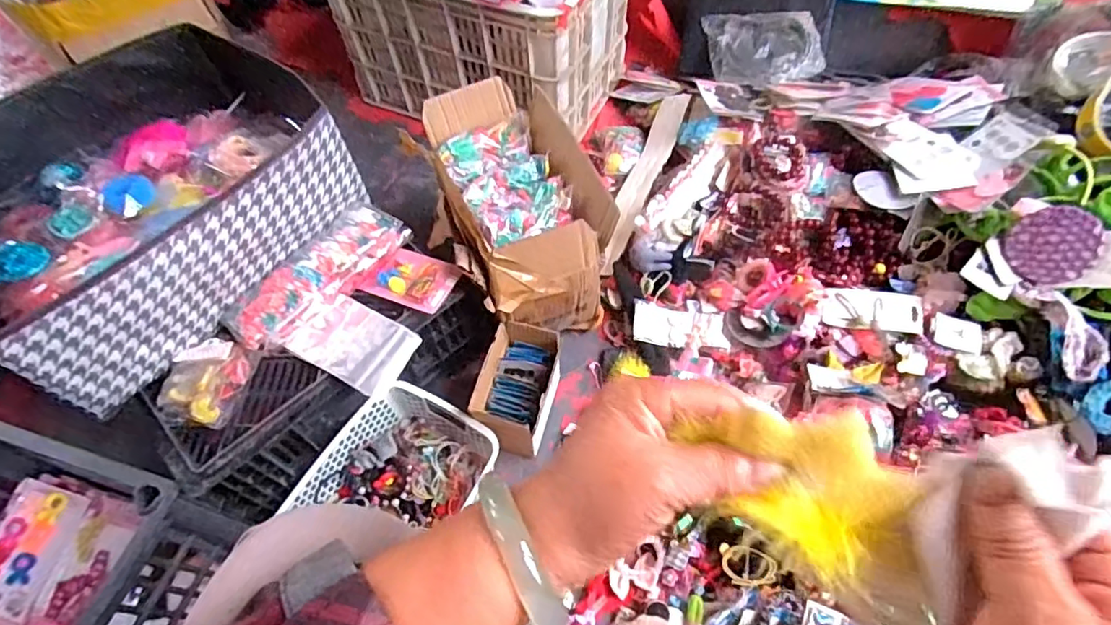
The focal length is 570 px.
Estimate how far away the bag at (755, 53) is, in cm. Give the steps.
Edges: (707, 51), (821, 46)
Actual size ≈ 21.5 cm
Apparent size = √((821 - 707)² + (51 - 46)²) = 114 px
Distance = focal length · actual size / apparent size = 570 · 21.5 / 114 = 107.5 cm
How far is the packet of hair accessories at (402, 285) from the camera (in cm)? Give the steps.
Edges: (371, 268), (449, 295)
Actual size ≈ 10.5 cm
Apparent size = √((449 - 371)² + (295 - 268)²) = 83 px
Distance = focal length · actual size / apparent size = 570 · 10.5 / 83 = 72.1 cm
